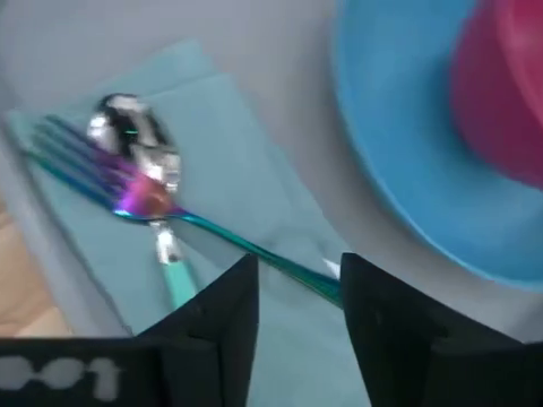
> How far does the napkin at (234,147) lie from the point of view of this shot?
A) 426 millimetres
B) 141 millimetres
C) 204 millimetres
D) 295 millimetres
C) 204 millimetres
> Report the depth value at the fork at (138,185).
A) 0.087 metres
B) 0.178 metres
B) 0.178 metres
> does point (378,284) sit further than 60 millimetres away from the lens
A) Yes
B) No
A) Yes
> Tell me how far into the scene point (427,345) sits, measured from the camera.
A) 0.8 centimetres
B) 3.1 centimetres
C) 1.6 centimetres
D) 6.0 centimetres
D) 6.0 centimetres
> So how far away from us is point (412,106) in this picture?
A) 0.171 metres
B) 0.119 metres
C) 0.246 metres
C) 0.246 metres
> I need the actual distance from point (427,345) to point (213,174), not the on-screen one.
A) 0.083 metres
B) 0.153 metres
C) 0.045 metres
B) 0.153 metres
